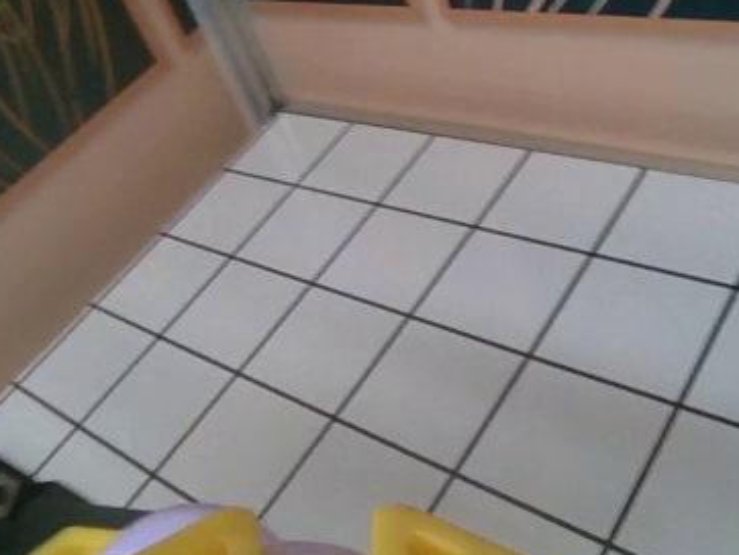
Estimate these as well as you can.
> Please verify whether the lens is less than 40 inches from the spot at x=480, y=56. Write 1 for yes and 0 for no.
1
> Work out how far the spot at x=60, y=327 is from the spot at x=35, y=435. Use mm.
Roughly 124 millimeters in a straight line.
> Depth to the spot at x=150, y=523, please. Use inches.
It's about 7 inches away.
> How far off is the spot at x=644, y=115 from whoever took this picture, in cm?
I'd estimate 66 centimeters.
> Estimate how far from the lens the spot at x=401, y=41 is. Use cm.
Somewhere near 76 centimeters.
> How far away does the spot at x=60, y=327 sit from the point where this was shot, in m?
Somewhere near 0.74 meters.
